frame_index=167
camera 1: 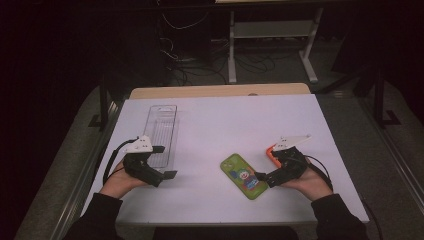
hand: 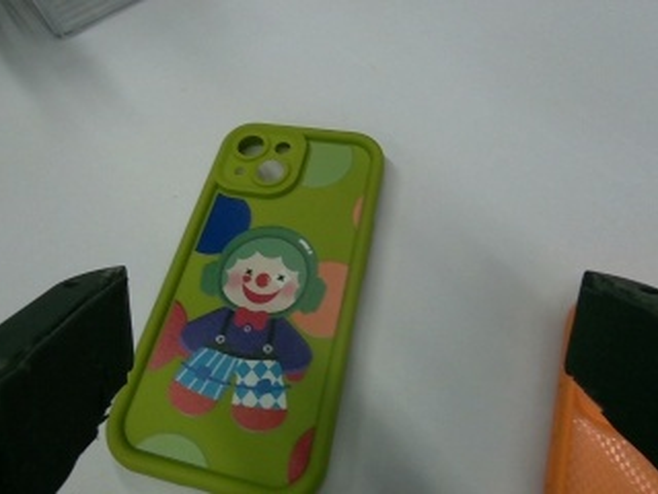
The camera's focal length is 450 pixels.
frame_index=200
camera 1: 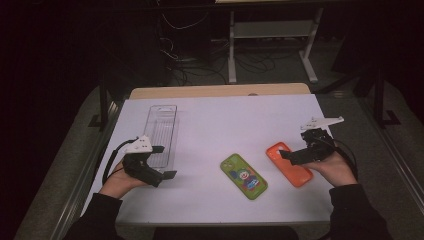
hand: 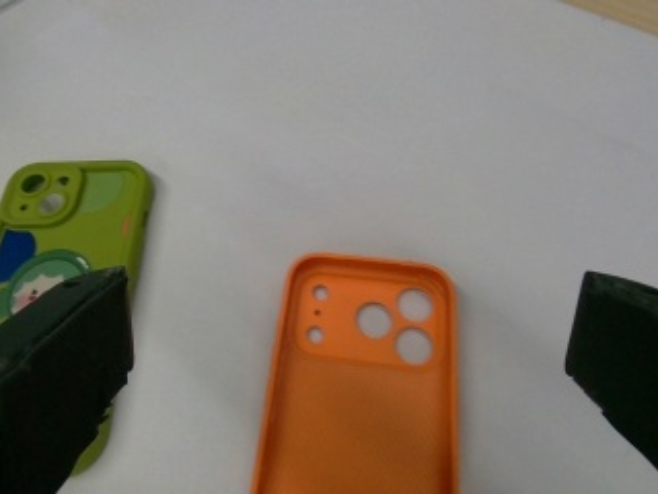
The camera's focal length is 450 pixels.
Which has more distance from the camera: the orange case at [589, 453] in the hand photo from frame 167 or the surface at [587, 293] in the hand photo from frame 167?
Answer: The orange case at [589, 453] in the hand photo from frame 167.
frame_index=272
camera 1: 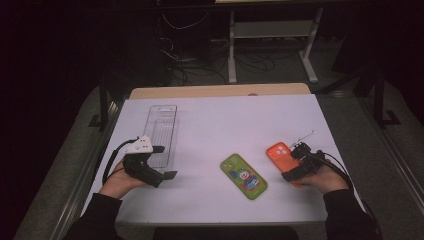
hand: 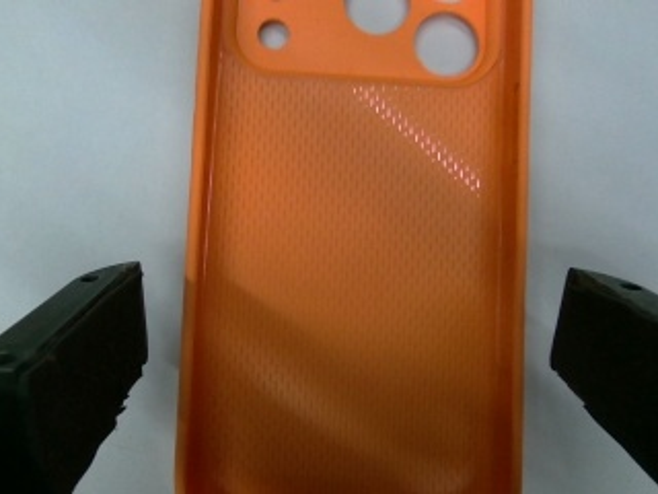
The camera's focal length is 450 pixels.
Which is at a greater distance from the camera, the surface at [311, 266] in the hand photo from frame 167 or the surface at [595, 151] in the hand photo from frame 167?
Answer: The surface at [595, 151] in the hand photo from frame 167.
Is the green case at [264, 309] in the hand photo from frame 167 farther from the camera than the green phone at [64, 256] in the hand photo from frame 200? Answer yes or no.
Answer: No.
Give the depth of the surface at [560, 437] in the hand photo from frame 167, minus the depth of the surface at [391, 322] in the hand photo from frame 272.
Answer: 0.040 m.
